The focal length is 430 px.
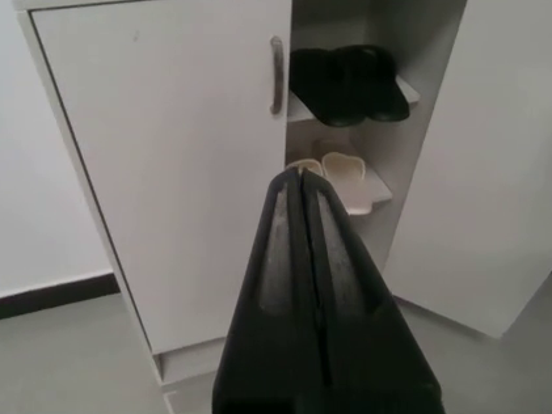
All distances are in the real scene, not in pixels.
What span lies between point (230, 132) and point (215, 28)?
135 millimetres

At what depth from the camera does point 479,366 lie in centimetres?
103.5

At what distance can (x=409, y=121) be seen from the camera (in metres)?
0.75

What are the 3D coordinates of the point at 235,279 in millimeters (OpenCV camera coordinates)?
(-74, 129, 762)

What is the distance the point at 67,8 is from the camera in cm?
38.2

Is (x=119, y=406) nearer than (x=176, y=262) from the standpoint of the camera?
No

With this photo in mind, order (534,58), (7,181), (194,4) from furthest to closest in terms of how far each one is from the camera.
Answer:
(7,181) > (534,58) > (194,4)

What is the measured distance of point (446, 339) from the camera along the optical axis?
3.538ft

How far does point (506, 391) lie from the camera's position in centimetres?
99.6

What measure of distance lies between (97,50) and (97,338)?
825 millimetres

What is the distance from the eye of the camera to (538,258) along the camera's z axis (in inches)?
28.56

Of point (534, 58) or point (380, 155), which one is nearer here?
point (534, 58)

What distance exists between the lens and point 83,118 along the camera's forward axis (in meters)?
0.46

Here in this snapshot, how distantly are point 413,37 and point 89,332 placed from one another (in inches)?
37.99

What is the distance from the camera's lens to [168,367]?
968 millimetres

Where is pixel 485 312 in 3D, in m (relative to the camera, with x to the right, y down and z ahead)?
(0.413, 0.209, 0.856)

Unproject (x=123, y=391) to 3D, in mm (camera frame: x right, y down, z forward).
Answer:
(-344, 415, 954)

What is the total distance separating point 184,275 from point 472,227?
1.649 ft

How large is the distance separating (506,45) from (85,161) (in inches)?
21.65

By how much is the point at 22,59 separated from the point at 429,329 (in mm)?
1056

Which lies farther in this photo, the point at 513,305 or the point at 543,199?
the point at 513,305

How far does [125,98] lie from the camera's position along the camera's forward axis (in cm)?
45.9

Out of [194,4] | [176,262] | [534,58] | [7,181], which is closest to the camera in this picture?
[194,4]
